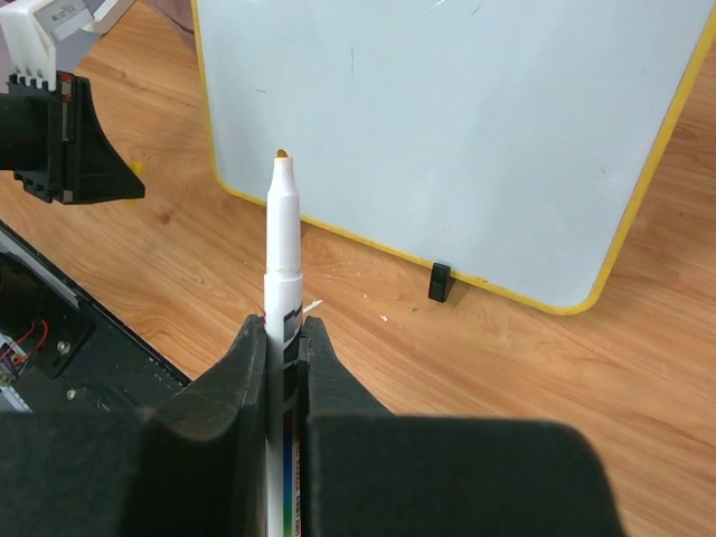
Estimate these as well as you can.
Q1. What's the distance between the spot at 44,190 and the spot at 324,148? [centimetres]
A1. 22.1 centimeters

Q2. Check whether the distance from the camera to the spot at 18,322 is below 20 centimeters.
A2. no

Q3. Looking at this photo, is the spot at 236,239 or the spot at 528,460 farther from where the picture was taken?
A3. the spot at 236,239

Q4. how about the spot at 44,190, is it farther than 68 centimeters from the camera
A4. no

Q5. closest to cam between the spot at 324,148 and the spot at 366,43?
A5. the spot at 366,43

Q6. From the camera, how far is the spot at 391,66? [centimetres]
A6. 31.7 centimeters

Q7. I want to know how far the spot at 18,322 is from the spot at 528,460. [centimetres]
A7. 57.4 centimeters

